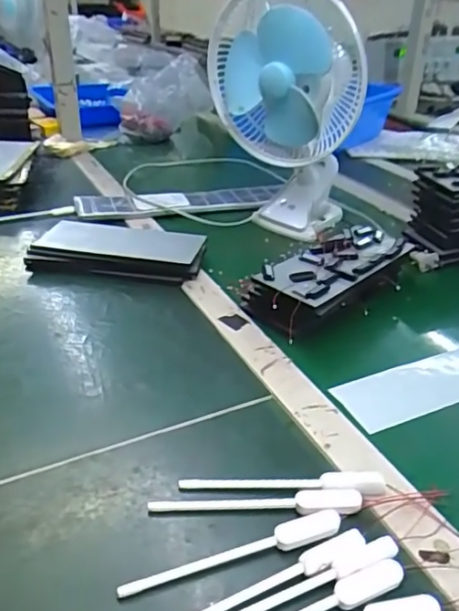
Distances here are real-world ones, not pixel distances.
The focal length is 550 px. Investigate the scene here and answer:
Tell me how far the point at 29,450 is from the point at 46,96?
121.1 centimetres

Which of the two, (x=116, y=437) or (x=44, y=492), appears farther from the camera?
(x=116, y=437)

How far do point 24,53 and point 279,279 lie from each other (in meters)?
1.70

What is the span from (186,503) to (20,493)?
0.388 feet

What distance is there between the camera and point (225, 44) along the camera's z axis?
2.307 ft

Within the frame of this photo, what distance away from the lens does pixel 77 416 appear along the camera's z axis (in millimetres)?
449

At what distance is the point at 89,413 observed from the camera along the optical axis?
0.45m

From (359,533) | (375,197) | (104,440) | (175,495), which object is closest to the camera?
(359,533)

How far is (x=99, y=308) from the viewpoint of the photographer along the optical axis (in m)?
0.59

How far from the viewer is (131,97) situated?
1.15m

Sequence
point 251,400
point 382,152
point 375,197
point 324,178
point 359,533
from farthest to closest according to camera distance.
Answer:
point 382,152 > point 375,197 > point 324,178 > point 251,400 > point 359,533

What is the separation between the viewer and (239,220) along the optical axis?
2.681 ft

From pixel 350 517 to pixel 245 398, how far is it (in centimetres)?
14.0

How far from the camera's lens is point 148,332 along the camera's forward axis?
564mm

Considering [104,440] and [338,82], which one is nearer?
[104,440]

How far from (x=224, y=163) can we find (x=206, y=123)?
0.36 meters

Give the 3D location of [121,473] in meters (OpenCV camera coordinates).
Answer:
(-0.079, 0.124, 0.404)

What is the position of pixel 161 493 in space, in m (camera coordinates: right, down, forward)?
(-0.048, 0.133, 0.388)

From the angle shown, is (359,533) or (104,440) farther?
(104,440)

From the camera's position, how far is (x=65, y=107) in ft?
3.52

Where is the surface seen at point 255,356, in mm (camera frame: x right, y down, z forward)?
(24, 49, 525)

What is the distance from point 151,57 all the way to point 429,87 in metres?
0.89

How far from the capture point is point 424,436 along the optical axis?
448 millimetres
